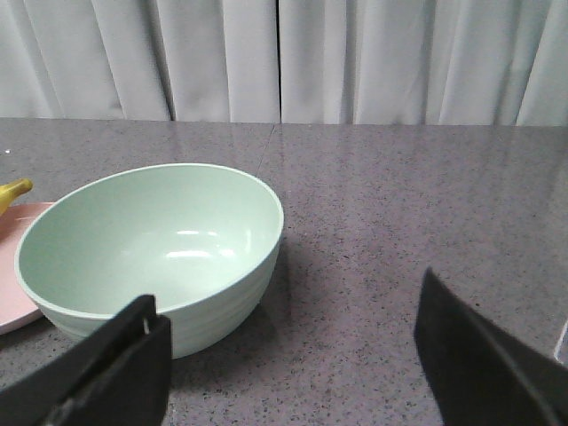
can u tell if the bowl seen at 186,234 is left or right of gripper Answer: left
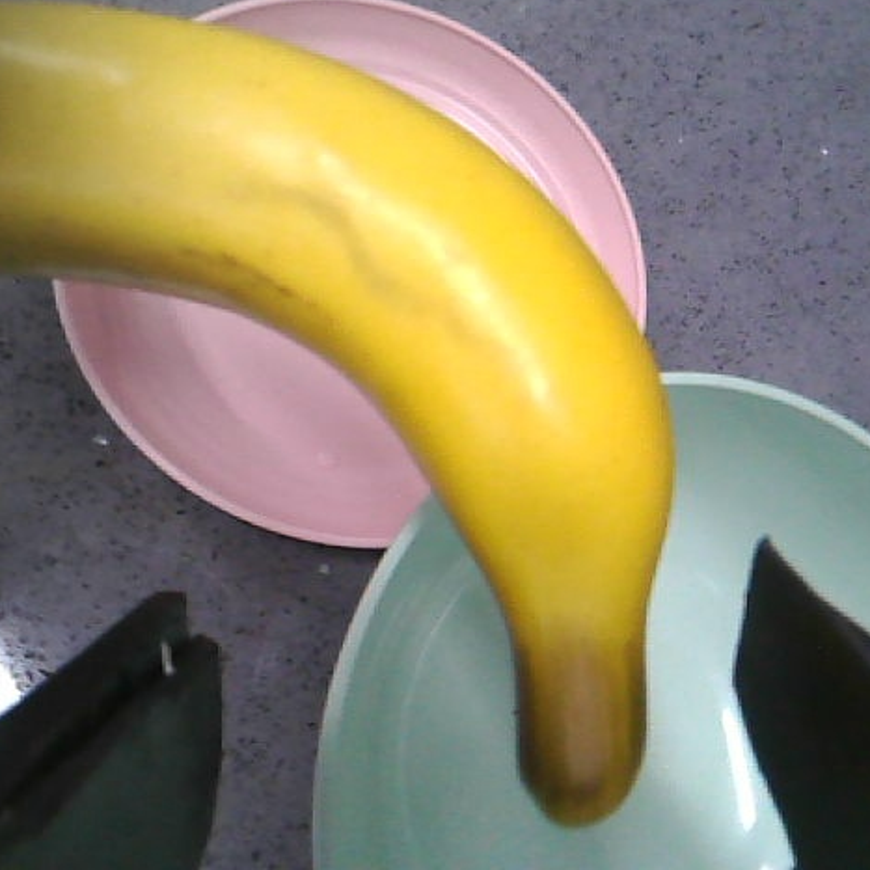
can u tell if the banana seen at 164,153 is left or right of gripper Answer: left
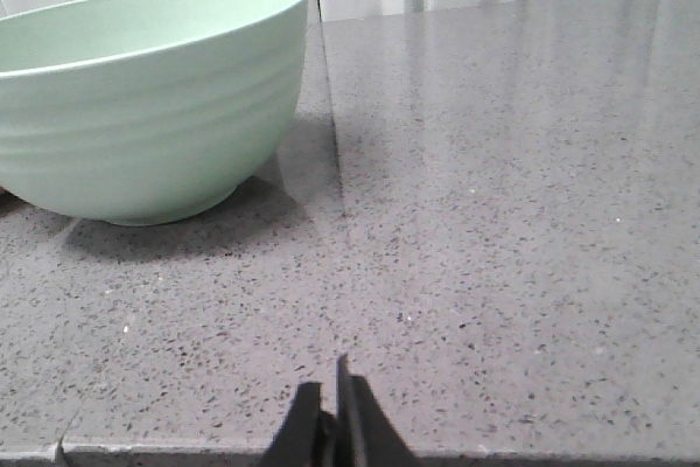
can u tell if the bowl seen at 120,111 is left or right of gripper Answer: left
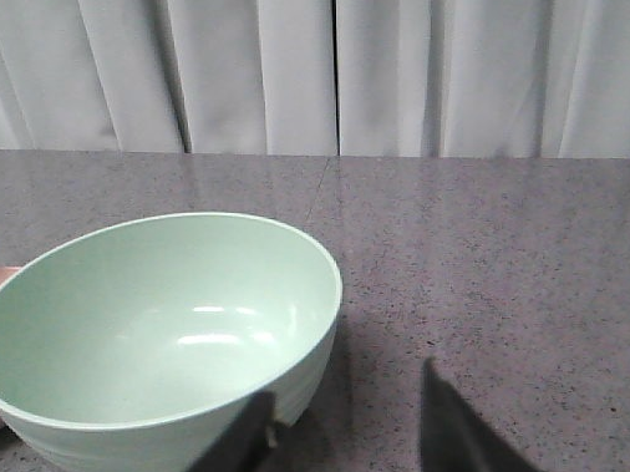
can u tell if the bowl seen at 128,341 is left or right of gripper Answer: left
